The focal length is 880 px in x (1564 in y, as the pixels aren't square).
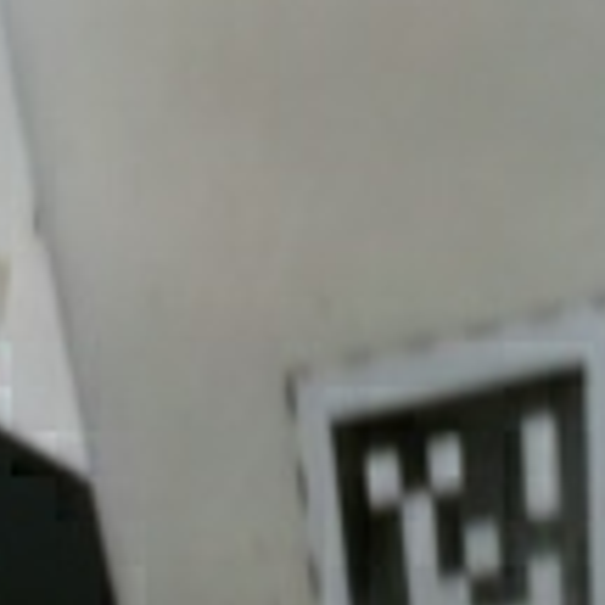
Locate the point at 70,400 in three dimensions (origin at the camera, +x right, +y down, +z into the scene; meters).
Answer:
(-0.028, 0.007, 0.110)

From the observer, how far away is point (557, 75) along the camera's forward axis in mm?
63

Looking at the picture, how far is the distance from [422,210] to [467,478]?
14 millimetres

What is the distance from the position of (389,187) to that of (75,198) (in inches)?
0.92

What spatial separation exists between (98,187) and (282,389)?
0.016m

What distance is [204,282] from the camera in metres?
0.068

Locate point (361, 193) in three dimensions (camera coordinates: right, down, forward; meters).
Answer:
(0.004, -0.005, 0.066)

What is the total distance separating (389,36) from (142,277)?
2.1 centimetres

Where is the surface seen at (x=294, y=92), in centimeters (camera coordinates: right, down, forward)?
(-0.1, -0.9, 6.5)

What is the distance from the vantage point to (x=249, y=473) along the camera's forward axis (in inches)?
2.83

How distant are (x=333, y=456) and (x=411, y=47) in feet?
0.065

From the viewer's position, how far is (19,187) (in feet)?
0.341

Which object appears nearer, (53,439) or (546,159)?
(546,159)

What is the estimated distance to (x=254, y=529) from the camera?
0.073m

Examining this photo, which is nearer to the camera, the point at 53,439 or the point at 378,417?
the point at 378,417

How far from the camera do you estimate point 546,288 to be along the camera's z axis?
67 millimetres

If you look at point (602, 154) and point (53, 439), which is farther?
point (53, 439)

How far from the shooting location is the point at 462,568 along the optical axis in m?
0.073

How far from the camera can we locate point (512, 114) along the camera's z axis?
2.50 inches

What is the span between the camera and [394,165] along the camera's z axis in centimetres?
6.5
